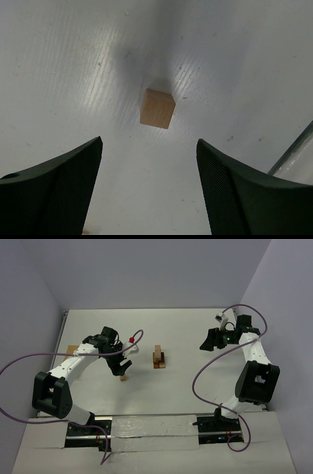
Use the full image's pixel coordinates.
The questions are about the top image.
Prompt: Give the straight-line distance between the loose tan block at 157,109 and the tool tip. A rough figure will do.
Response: Roughly 5 cm.

